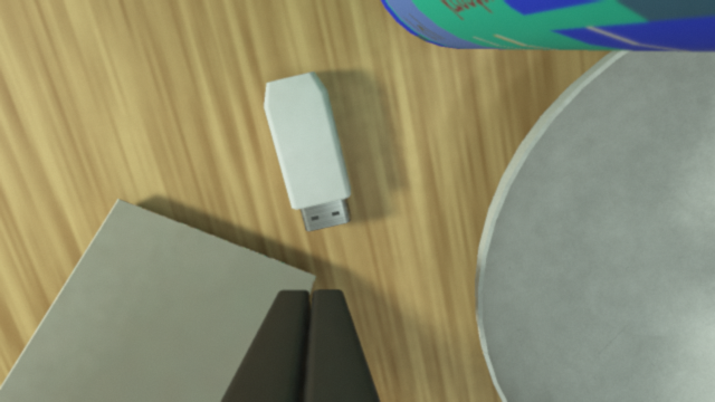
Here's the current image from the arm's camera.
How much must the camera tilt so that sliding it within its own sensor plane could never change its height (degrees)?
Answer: ~16 degrees.
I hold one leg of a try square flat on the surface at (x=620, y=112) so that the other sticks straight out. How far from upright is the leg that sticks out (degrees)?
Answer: ~31 degrees.
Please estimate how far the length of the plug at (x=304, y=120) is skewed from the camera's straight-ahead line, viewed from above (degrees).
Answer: ~10 degrees.
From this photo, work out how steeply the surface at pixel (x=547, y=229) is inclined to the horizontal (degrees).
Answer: ~26 degrees.
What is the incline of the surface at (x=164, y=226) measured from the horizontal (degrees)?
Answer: ~47 degrees.
